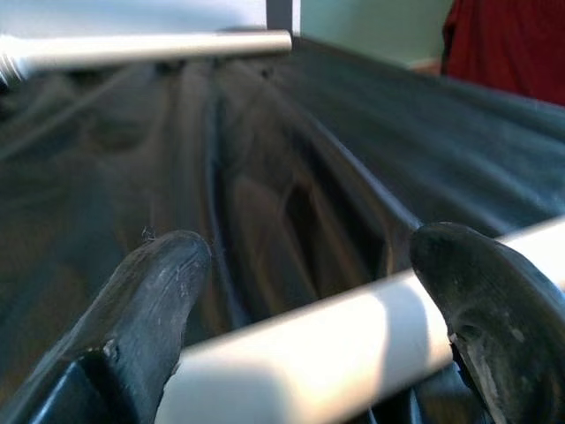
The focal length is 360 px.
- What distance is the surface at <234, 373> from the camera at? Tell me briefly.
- Around 98 millimetres.
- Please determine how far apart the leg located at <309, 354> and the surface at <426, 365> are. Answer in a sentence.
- It's about 38 millimetres.
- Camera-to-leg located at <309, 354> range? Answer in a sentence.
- It's about 108 millimetres away.
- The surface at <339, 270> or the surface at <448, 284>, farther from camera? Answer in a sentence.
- The surface at <339, 270>, it's more distant.
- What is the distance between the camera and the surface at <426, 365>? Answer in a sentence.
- The surface at <426, 365> sits about 112 millimetres away.
